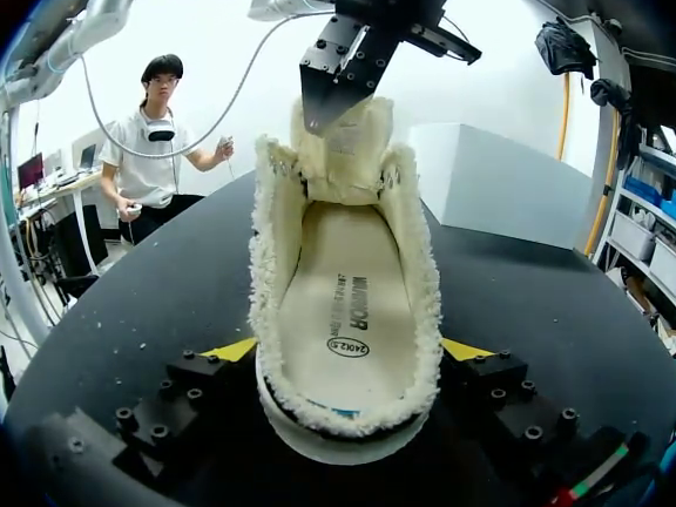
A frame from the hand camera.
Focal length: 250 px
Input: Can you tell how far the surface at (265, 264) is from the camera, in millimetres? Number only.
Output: 89
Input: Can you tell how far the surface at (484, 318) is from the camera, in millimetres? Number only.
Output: 153
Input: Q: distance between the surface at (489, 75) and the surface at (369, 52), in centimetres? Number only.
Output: 161.2
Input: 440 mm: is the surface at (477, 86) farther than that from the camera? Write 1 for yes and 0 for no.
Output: 1
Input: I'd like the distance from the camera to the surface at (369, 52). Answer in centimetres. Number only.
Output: 10.3
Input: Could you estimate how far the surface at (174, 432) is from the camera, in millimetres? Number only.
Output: 43
